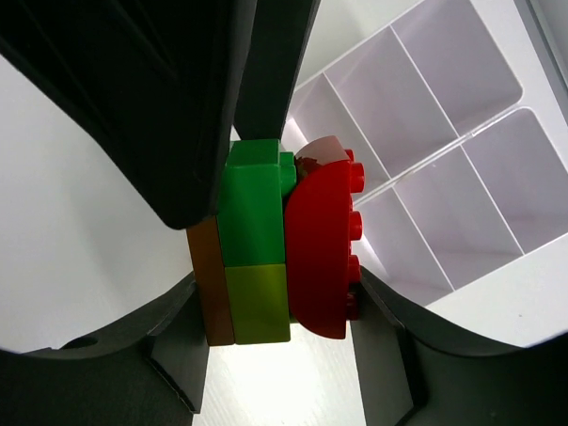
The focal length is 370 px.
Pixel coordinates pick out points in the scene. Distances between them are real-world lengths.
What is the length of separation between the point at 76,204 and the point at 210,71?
0.915 ft

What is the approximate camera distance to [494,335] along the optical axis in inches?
14.78

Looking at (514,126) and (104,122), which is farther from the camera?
(514,126)

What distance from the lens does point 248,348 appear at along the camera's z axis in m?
0.318

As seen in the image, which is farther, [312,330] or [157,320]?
[312,330]

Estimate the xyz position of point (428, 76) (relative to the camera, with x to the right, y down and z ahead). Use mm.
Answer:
(122, -115, 312)

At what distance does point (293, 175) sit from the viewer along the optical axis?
105 mm

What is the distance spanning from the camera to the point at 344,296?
118mm

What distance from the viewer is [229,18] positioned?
6.1 centimetres

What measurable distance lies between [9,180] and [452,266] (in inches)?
14.30

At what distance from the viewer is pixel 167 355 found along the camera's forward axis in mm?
85

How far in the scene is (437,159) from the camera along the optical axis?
0.285 m

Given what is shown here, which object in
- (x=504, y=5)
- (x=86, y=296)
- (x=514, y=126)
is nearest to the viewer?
(x=514, y=126)

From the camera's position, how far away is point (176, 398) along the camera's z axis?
0.091 meters

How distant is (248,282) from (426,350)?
6.1cm

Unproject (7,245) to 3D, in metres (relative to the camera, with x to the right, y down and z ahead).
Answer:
(-0.214, 0.025, 0.284)

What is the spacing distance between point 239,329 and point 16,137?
0.280 m

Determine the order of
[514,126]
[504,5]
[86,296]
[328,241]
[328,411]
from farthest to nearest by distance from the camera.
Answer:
[504,5]
[328,411]
[86,296]
[514,126]
[328,241]

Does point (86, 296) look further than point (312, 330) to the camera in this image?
Yes

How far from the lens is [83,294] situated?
0.293 m

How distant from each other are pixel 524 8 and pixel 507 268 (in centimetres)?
30.6

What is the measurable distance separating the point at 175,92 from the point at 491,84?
27.1 cm

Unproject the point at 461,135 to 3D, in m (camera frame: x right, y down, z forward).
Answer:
(0.126, -0.055, 0.262)
